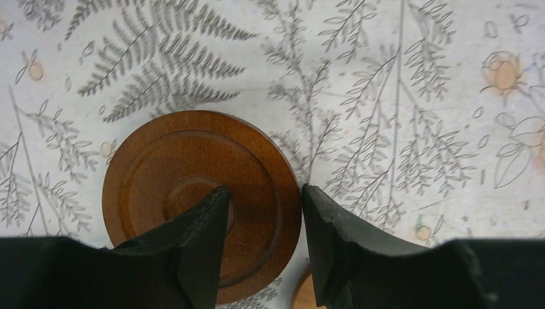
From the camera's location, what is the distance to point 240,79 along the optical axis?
0.145 m

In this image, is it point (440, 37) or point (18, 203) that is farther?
point (18, 203)

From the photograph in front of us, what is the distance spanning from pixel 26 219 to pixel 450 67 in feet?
0.842

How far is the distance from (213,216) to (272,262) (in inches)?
2.59

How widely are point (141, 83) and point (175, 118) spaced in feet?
0.098

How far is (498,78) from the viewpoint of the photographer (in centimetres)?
13.6

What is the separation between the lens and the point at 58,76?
15.1cm

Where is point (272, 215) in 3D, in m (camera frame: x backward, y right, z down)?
(-0.146, -0.001, 0.031)

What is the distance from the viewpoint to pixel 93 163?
0.519 feet

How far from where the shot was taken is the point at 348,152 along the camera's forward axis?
0.148 meters

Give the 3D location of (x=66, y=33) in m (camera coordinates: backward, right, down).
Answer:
(-0.146, -0.111, -0.066)

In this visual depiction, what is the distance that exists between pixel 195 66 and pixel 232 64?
0.020m

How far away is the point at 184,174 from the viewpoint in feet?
0.486

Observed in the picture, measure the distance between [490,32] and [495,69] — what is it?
0.059 ft

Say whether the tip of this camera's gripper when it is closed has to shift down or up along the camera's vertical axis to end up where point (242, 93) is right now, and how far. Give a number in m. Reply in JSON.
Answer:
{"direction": "up", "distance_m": 0.052}

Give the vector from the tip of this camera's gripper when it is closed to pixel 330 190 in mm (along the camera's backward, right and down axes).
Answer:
(-3, 33, -1)

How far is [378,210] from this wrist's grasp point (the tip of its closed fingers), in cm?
6.1

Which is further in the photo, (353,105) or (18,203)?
(18,203)

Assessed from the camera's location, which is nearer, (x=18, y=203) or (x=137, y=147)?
(x=137, y=147)

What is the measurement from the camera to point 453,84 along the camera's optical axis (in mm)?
138

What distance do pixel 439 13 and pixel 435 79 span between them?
0.102 ft

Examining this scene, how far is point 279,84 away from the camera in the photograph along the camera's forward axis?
14.4cm

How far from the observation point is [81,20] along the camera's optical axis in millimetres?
144

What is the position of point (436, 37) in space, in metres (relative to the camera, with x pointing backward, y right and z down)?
(-0.135, 0.080, -0.059)

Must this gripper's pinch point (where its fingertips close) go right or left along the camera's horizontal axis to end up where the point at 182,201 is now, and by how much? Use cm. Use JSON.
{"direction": "left", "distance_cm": 4.8}
